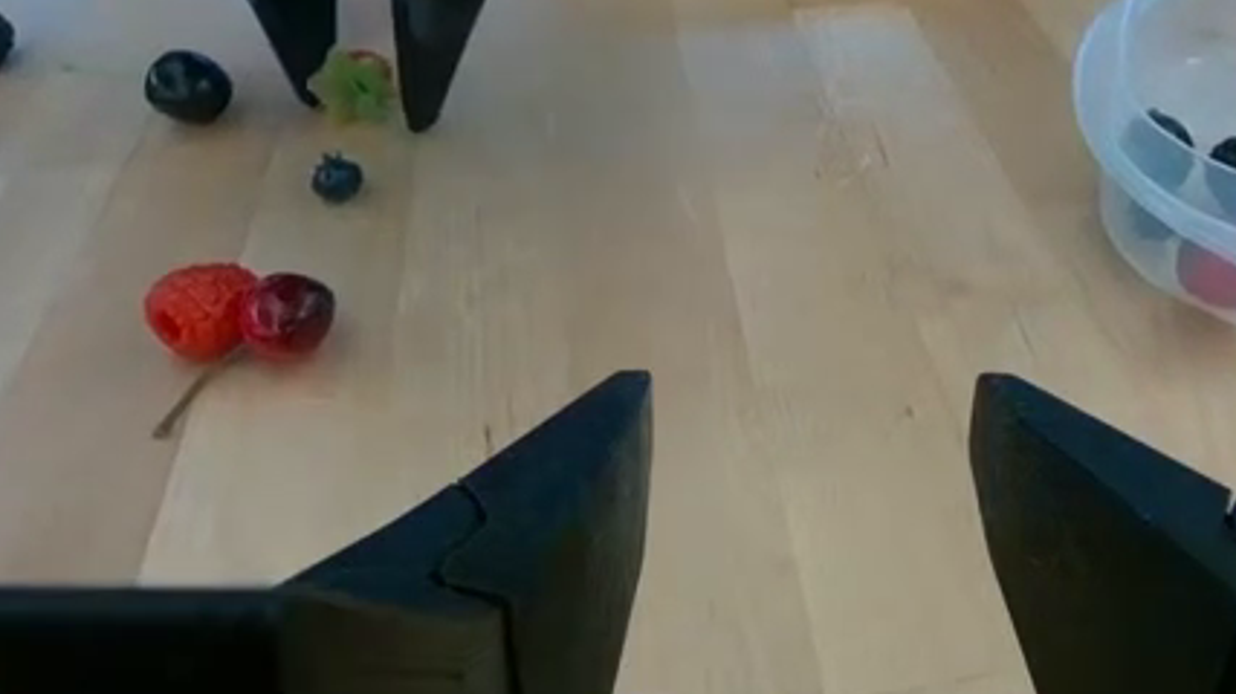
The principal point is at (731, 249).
Tell me the coordinates of the red cherry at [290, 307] in the camera's frame of reference, where the axes are x right, y down, z forward, in m. -0.110, 0.014, 0.233
